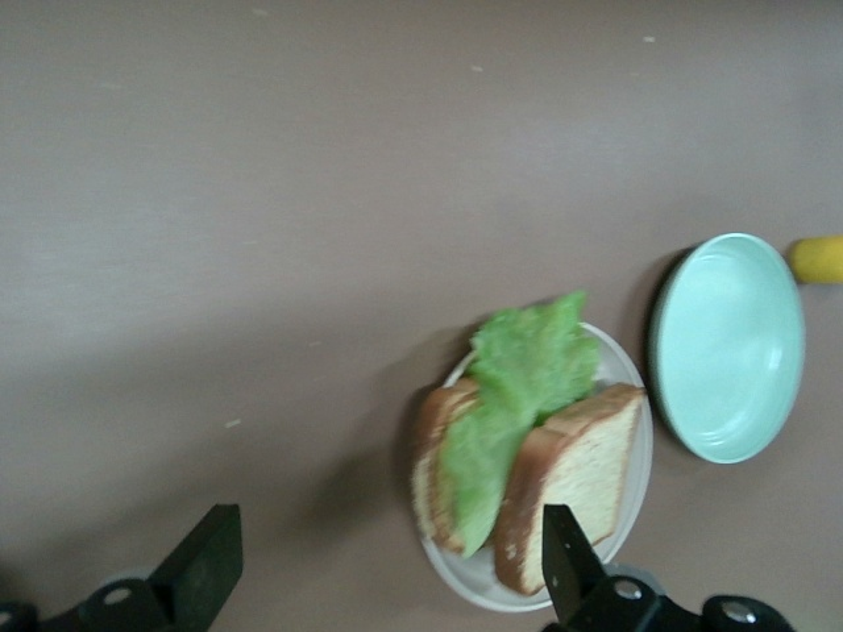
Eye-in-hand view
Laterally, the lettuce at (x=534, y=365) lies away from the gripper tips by 76 millimeters right.
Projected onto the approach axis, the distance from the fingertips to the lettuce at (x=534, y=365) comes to 151 millimeters.
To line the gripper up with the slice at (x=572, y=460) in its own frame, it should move 96 millimeters right and 31 millimeters down.
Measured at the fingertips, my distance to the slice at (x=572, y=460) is 167 millimeters.
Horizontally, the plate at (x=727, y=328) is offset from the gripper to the right.
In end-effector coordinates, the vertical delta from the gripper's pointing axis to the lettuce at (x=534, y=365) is 22 millimeters up.
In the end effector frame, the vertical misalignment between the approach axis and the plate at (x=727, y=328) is 29 millimeters up.
